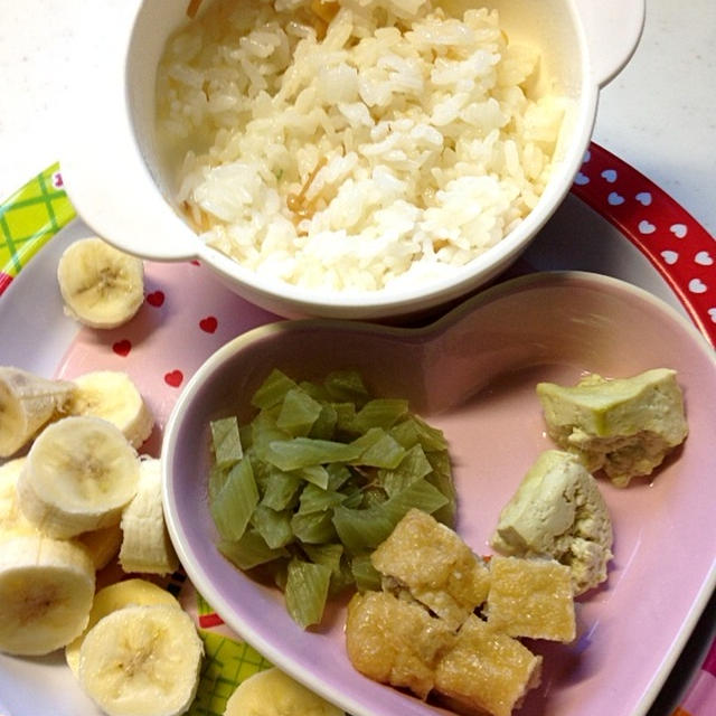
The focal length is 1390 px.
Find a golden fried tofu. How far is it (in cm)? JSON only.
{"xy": [433, 567], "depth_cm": 32.0}
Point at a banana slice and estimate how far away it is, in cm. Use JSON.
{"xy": [77, 477], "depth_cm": 33.9}
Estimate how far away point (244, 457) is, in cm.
33.8
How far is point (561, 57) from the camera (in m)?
0.342
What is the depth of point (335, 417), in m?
0.343
